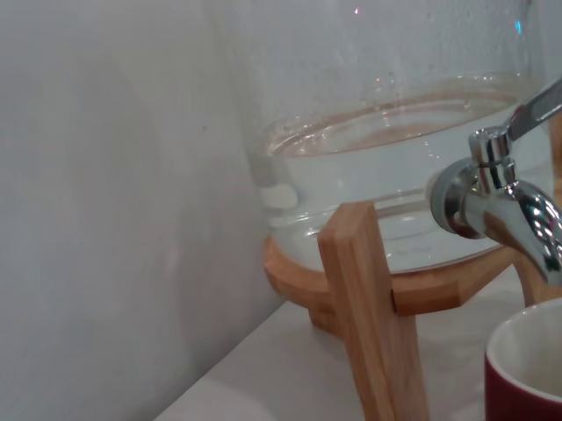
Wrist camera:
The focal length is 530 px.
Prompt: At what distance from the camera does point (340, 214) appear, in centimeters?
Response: 20.9 centimeters

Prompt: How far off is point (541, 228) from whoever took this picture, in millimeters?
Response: 184 millimeters

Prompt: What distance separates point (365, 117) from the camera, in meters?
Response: 0.278 meters

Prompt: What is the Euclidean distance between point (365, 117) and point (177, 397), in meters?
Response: 0.231 meters

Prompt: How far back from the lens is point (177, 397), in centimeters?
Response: 37.2 centimeters

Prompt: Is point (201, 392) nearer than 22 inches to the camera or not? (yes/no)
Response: yes

